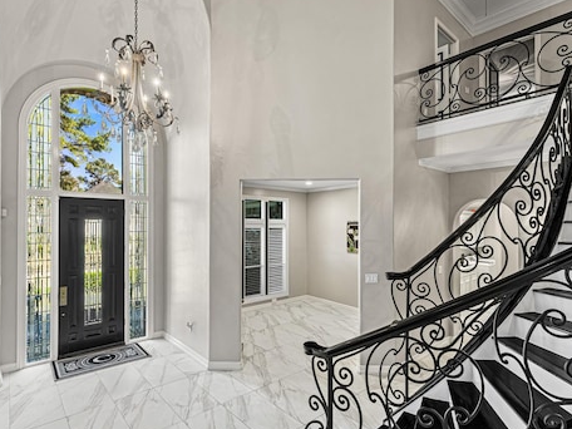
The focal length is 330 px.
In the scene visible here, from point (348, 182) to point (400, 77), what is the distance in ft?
4.89

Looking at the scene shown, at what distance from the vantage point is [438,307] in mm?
1576

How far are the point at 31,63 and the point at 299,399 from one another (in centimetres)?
534

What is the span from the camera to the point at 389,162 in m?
4.06

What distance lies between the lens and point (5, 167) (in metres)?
4.29

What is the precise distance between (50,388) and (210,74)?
13.6 feet

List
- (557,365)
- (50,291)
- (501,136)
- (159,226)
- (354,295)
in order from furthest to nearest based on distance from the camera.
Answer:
(354,295), (159,226), (50,291), (501,136), (557,365)

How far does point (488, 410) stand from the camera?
180 cm

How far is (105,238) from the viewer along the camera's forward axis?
506cm

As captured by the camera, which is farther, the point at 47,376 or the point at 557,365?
the point at 47,376

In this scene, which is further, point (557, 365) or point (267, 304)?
point (267, 304)

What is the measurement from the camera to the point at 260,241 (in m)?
7.87

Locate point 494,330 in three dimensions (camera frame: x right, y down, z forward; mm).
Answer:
(955, 531, 1440)

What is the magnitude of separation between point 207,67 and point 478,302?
4.03 meters

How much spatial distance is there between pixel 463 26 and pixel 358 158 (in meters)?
3.67

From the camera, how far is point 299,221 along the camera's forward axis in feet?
27.6

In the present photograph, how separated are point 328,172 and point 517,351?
275 cm

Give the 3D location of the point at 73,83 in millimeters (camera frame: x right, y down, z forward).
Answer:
(-2996, -1840, 4822)

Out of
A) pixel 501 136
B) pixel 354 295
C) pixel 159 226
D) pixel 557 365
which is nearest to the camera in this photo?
pixel 557 365

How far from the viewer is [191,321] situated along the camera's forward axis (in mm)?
4551

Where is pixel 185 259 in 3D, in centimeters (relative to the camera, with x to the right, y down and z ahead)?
(-146, 66, 477)

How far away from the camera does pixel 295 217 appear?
328 inches

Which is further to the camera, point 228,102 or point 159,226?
point 159,226
